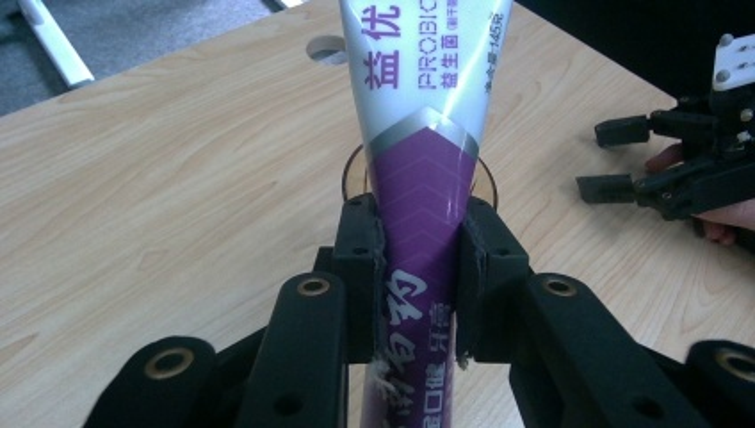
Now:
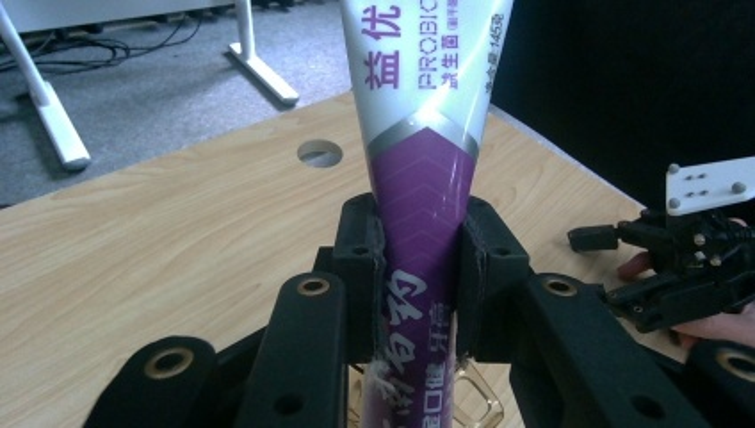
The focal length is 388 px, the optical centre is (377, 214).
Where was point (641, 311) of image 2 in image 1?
[670, 197]
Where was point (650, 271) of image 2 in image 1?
[681, 163]
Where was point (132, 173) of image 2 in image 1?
[136, 75]
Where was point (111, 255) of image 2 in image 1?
[125, 157]
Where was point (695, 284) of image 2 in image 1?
[733, 167]
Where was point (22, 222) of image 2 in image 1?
[33, 125]
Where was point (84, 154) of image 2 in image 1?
[88, 75]
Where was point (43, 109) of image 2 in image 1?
[38, 28]
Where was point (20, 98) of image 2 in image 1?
[13, 17]
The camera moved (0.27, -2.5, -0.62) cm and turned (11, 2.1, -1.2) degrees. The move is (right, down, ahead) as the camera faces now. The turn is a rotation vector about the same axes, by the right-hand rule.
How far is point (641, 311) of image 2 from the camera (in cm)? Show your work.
Same point in image 1: (670, 197)
Lens distortion: small
Without the rotation = (670, 197) rotated by (-11, -2.1, 1.2) degrees = (651, 277)
Shift in y = 277 - 311 = -34 px
Pixels from centre = 277 - 214 = 63 px
Depth = (focal length * move down - pixels from centre * move ahead) / shift = (388 * (-2.5) - 63 * (-0.62)) / (-34) = (-970 - (-39.06)) / (-34) = -930.94 / (-34) = 27.4 cm
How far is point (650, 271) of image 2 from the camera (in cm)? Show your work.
Same point in image 1: (681, 163)
Lens distortion: small
Without the rotation = (681, 163) rotated by (-11, -2.1, 1.2) degrees = (657, 244)
Shift in y = 244 - 271 = -27 px
Pixels from centre = 244 - 214 = 30 px
Depth = (focal length * move down - pixels from centre * move ahead) / shift = (388 * (-2.5) - 30 * (-0.62)) / (-27) = (-970 - (-18.6)) / (-27) = -951.4 / (-27) = 35.2 cm
